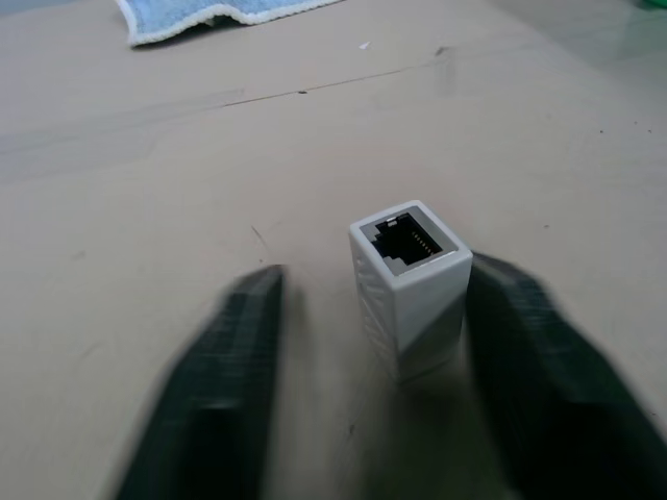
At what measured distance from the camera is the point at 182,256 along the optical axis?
0.433ft

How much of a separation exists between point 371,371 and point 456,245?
0.114 ft

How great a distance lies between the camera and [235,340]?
0.070 m

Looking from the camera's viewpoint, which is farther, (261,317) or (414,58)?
(414,58)

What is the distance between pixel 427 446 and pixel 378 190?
8.5cm

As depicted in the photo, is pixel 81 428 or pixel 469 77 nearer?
pixel 81 428

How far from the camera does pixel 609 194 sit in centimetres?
12.4

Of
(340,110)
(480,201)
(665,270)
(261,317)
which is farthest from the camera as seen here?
(340,110)

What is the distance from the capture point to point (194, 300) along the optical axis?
0.117 m

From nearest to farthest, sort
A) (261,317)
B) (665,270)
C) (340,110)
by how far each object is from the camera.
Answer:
(261,317) < (665,270) < (340,110)

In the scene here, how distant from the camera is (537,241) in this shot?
0.114 m

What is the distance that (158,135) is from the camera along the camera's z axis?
187 millimetres

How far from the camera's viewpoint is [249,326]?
0.073m

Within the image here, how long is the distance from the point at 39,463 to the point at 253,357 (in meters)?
0.061

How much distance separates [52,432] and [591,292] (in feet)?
0.429

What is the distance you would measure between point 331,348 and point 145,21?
10.53 inches

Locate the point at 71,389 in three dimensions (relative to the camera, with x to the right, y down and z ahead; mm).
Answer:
(-65, 34, 101)

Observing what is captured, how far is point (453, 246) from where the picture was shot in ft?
0.271

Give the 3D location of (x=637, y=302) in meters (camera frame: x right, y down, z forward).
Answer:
(0.071, 0.012, 0.095)

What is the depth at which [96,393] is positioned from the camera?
0.098 meters

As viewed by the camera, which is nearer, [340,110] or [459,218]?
[459,218]

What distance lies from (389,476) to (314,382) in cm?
2.5

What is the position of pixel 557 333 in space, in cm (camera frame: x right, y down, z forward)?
(3.6, 1.3, 6.6)
